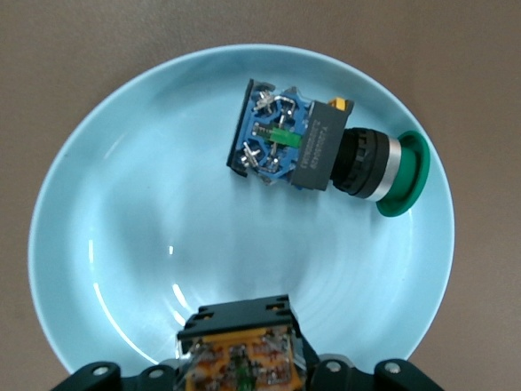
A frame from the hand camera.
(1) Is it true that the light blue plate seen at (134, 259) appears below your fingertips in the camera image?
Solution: no
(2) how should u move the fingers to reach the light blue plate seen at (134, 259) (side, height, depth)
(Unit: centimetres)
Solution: left by 5.9 cm / up by 4.1 cm / back by 0.5 cm
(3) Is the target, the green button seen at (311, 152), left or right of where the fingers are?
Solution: right
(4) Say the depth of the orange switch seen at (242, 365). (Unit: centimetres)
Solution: roughly 9.6 cm
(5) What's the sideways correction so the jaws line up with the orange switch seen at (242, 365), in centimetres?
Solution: left by 0.2 cm
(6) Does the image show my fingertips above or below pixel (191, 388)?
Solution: above
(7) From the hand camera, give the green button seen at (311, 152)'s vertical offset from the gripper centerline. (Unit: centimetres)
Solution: up by 8.7 cm
